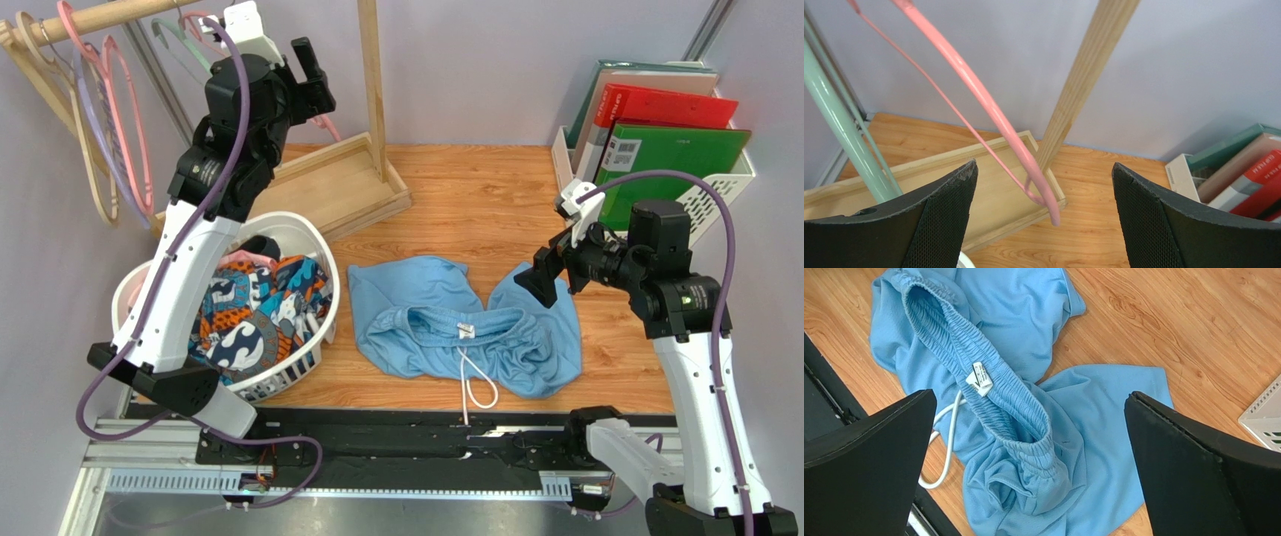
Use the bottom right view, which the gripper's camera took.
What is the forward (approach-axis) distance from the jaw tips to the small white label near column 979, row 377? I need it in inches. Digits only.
5.9

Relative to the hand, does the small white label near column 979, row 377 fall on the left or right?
left

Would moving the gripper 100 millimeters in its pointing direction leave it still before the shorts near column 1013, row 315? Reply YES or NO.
YES

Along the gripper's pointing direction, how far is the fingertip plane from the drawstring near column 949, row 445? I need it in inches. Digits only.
3.7

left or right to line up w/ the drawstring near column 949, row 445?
left

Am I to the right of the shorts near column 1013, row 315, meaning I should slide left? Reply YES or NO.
YES

